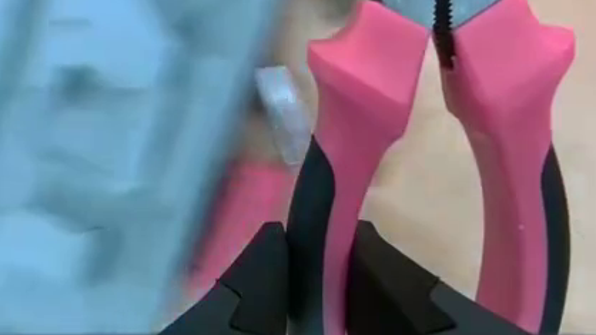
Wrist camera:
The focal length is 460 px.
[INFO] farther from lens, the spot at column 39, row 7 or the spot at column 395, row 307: The spot at column 39, row 7
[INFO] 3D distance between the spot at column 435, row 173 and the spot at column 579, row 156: 4.2 centimetres
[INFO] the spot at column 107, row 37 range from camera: 14.2 centimetres
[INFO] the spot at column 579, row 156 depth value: 14.5 centimetres
